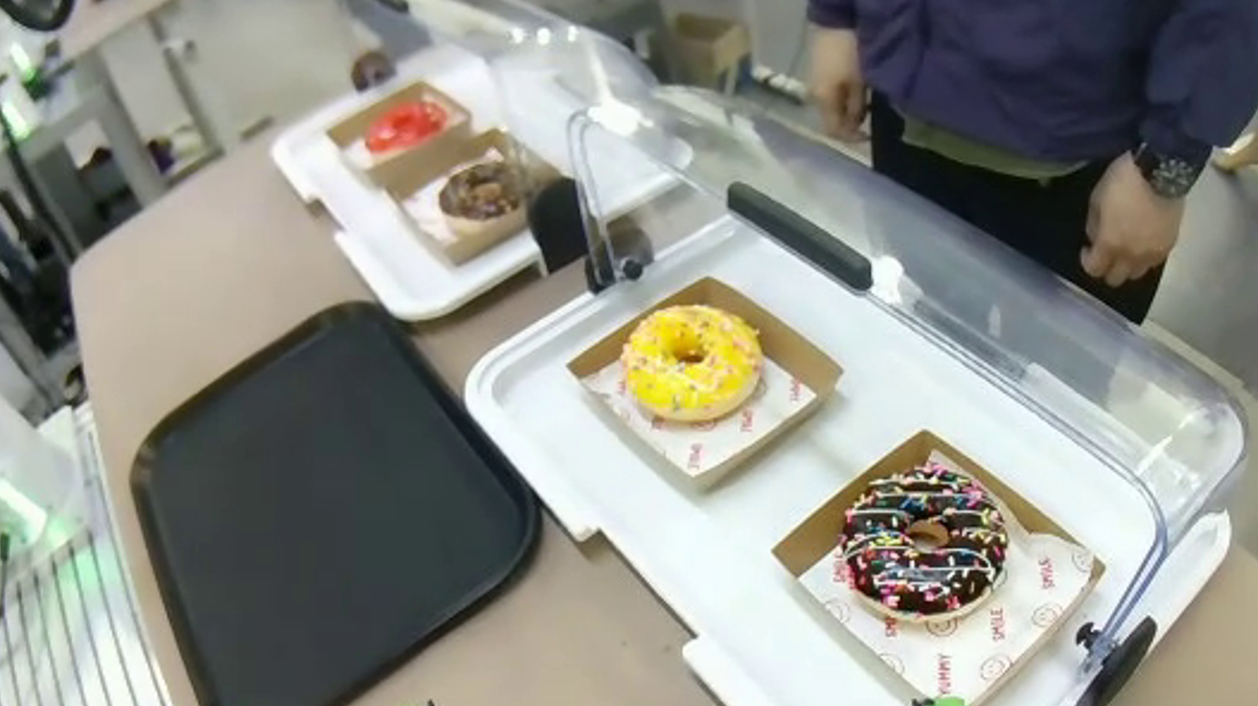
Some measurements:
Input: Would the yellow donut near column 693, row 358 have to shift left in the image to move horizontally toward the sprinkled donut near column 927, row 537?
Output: no
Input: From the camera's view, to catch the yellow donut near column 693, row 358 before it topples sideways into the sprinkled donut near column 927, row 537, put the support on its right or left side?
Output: right
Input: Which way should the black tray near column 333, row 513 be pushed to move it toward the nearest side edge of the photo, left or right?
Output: left
